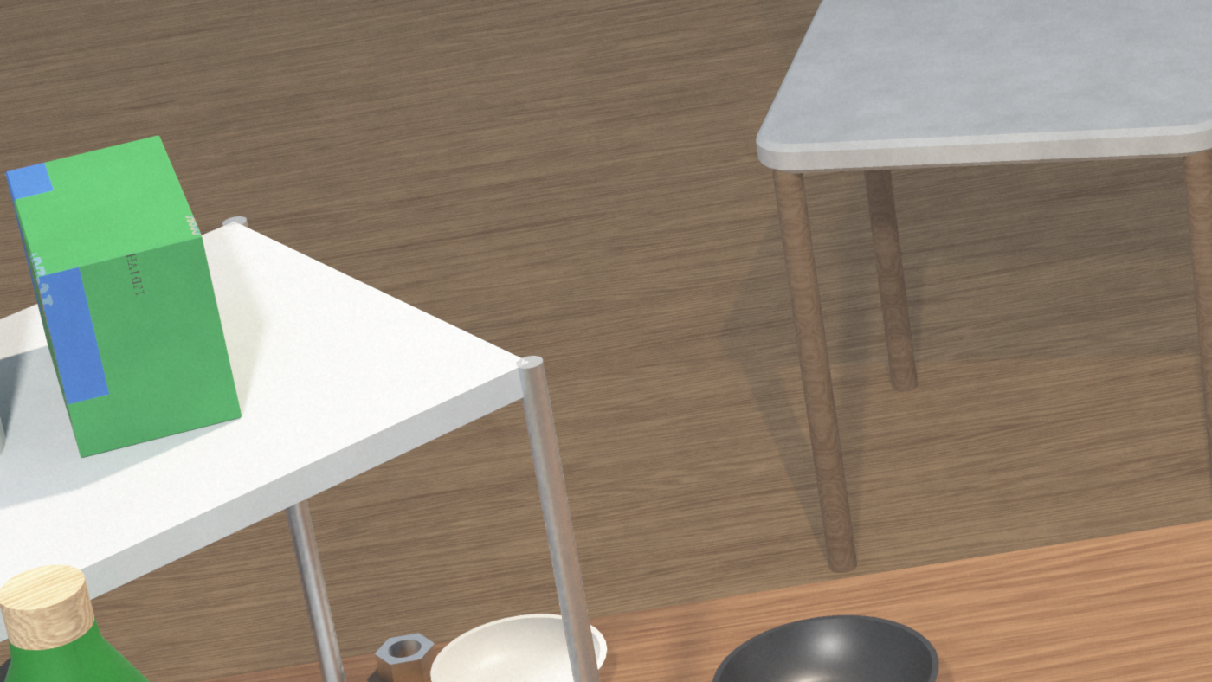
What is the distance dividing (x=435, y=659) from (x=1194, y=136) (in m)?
1.63

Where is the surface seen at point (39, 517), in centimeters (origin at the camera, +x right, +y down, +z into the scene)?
(-21.5, 6.7, 134.5)

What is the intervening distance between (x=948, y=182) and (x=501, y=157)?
2.026 feet

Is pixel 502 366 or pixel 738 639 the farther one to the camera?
pixel 738 639

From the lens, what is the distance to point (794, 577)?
11.424ft

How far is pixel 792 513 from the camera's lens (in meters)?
3.60

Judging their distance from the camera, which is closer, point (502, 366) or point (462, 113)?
point (502, 366)

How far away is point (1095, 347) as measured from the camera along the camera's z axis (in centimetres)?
382.7

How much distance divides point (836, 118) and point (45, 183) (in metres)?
1.94

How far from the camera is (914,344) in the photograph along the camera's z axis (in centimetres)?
389.9

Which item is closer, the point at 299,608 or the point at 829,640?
the point at 829,640

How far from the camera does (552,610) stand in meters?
3.50

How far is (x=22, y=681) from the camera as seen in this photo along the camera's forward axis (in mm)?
1207

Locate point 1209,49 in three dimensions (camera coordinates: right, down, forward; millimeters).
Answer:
(566, -273, 3325)

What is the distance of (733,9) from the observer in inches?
193.54

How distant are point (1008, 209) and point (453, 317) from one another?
66.6 centimetres

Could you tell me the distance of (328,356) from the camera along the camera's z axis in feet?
4.71

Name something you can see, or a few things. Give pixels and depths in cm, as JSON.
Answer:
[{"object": "nut", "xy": [406, 659], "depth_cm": 171.7}]
